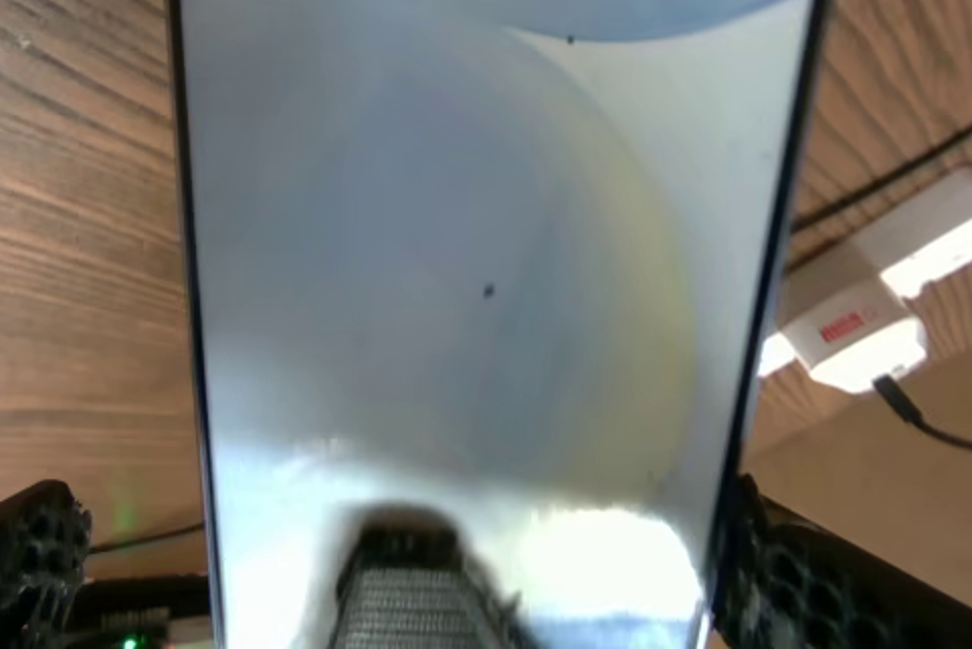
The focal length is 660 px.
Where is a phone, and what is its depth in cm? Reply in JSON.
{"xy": [494, 100], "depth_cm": 7.7}
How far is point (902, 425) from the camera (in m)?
0.61
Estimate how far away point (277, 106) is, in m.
0.08
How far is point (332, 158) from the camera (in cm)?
8.2
